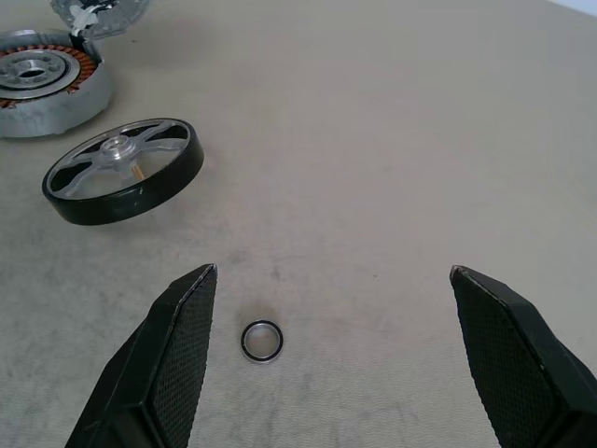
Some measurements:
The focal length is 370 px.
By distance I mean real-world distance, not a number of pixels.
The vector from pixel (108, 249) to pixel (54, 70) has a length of 142 millimeters.
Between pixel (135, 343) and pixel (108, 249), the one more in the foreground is pixel (135, 343).
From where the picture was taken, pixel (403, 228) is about 201 millimeters away.
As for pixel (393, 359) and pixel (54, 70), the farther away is pixel (54, 70).
